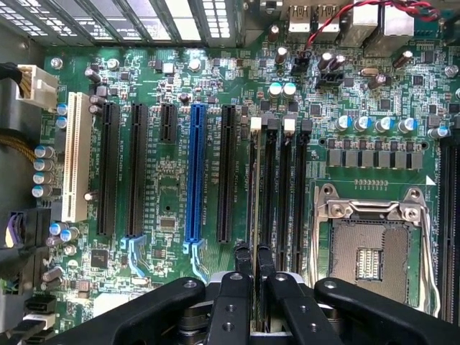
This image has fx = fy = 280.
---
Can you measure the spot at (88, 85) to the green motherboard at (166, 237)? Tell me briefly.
About 12.0 cm apart.

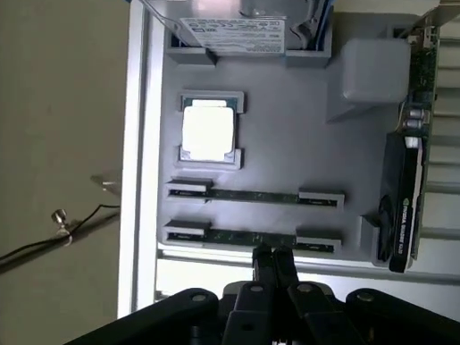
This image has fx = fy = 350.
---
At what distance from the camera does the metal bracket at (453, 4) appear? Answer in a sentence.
I'd say 16.2 cm.

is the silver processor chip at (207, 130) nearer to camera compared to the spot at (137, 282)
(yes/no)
Yes.

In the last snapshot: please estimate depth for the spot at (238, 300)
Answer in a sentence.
The camera is 10.4 cm from the spot at (238, 300).

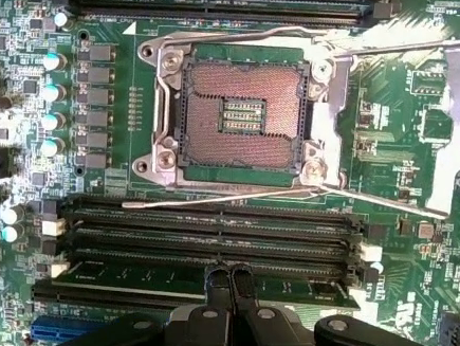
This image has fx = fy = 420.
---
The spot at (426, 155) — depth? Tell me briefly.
Looks like 20.1 cm.

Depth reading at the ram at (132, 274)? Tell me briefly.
Around 19.3 cm.

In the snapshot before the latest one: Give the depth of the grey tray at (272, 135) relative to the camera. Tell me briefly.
Somewhere near 29.6 cm.

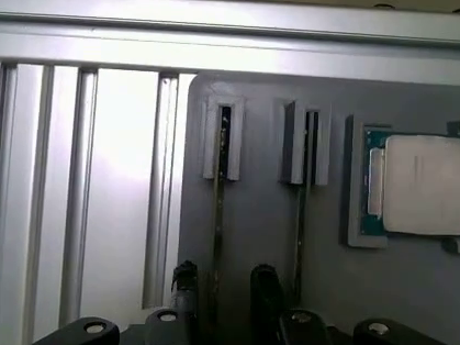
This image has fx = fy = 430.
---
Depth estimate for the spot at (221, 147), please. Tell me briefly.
17.9 cm from the camera.

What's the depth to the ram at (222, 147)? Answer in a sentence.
Its depth is about 17.8 cm.

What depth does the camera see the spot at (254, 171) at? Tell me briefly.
Roughly 20.1 cm from the viewpoint.

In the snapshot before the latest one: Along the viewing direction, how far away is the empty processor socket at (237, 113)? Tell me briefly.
19.8 cm, roughly.

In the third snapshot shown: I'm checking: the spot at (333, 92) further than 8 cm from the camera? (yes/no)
Yes.

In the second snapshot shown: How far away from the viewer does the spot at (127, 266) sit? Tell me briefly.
33.1 cm, roughly.

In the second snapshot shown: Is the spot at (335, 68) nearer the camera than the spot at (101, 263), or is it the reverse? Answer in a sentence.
The spot at (335, 68) is closest.

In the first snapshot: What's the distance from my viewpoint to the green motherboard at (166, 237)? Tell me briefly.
Approximately 19.4 cm.

